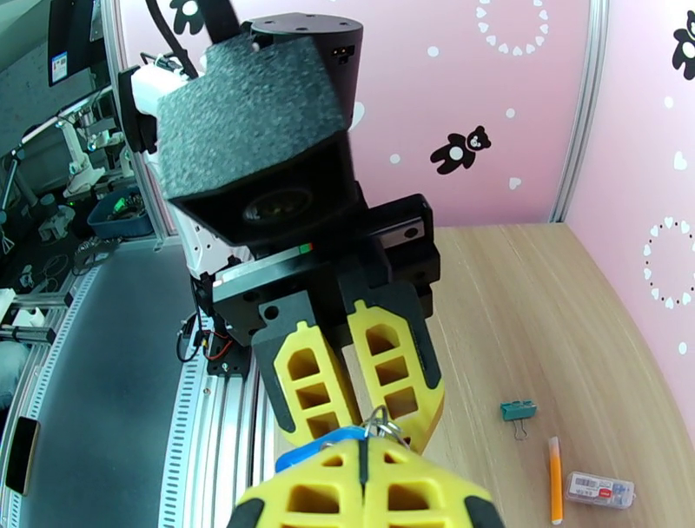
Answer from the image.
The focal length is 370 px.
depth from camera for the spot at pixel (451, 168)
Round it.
around 80 cm
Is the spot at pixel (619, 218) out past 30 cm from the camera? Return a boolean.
true
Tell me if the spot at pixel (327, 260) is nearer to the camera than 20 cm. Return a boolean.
true
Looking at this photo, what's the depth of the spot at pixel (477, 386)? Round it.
around 51 cm
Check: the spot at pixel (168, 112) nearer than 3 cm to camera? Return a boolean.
false
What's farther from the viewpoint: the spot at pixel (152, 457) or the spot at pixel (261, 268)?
the spot at pixel (152, 457)
